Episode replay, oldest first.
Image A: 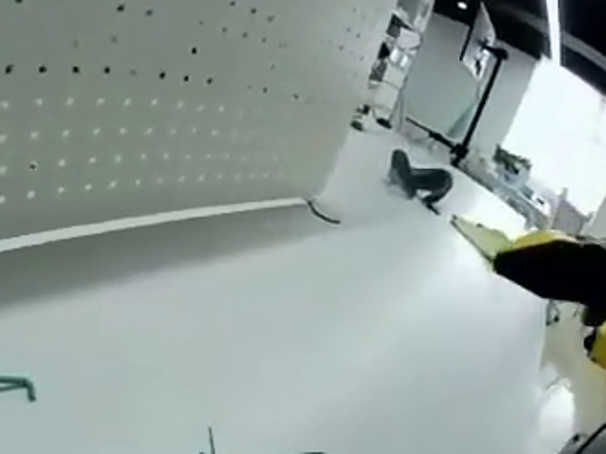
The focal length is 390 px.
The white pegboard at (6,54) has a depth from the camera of 7.3 inches.
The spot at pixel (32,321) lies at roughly 8.4 inches from the camera.
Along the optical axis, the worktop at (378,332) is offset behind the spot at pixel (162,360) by 5.4 inches.
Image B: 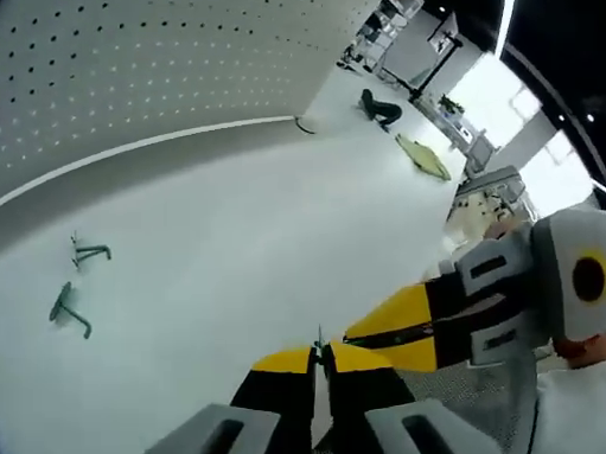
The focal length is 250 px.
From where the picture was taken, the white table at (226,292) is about 9.6 inches away.
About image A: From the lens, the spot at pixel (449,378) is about 14.2 inches away.
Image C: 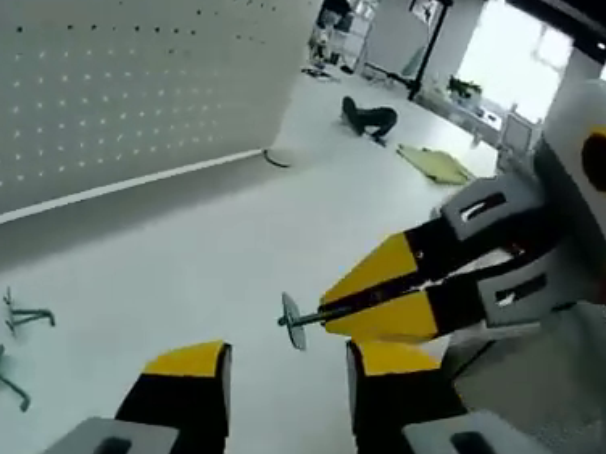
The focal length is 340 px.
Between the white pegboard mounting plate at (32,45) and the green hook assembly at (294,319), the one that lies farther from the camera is the white pegboard mounting plate.
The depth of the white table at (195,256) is 13.9 inches.
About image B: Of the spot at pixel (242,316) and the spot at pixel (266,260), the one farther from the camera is the spot at pixel (266,260).
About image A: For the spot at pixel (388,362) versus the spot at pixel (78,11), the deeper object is the spot at pixel (388,362).
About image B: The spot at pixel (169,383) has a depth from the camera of 6.5 inches.
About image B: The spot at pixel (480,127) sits 153.9 inches from the camera.
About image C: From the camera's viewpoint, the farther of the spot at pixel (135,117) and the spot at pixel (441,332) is the spot at pixel (135,117).
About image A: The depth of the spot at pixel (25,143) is 9.1 inches.
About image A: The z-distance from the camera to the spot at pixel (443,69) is 191.0 inches.
